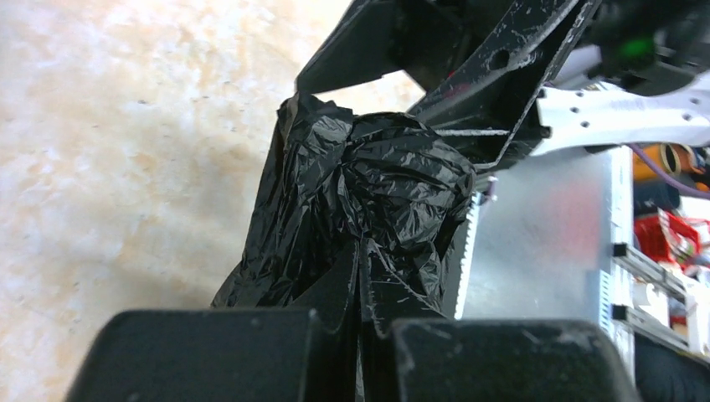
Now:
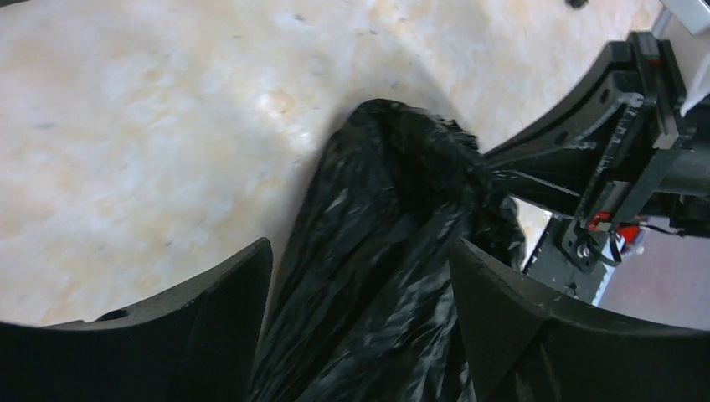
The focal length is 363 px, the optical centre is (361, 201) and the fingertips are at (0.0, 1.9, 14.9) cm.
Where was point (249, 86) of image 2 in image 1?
[115, 158]
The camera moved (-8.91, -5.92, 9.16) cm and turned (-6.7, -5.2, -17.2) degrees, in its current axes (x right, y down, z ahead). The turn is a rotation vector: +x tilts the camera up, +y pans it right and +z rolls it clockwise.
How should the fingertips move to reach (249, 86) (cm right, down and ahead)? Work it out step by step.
In image 1: (115, 158)
Lens distortion: small
With the camera's turn undone = (115, 158) rotated by (6.7, 5.2, 17.2) degrees = (182, 53)
Shift in x = 182 - 249 = -67 px
Pixels from centre = 182 - 361 = -179 px
Depth = (focal length * move right - pixels from centre * move ahead) / shift = (363 * (-8.91) - (-179) * 9.16) / (-67) = (-3234.33 - (-1639.64)) / (-67) = -1594.69 / (-67) = 23.8 cm
Right of the camera = (x - centre x) * depth / focal length = (249 - 361) * 23.8 / 363 = -7.3 cm
Down from the camera = (y - centre y) * depth / focal length = (86 - 201) * 23.8 / 363 = -7.5 cm
From the fingertips = (right, down, depth) - fingertips = (-7.3, -7.5, 23.8) - (0.0, 1.9, 14.9) = (-7.3, -9.4, 8.9) cm
Would closing now pinch that exact spot? no
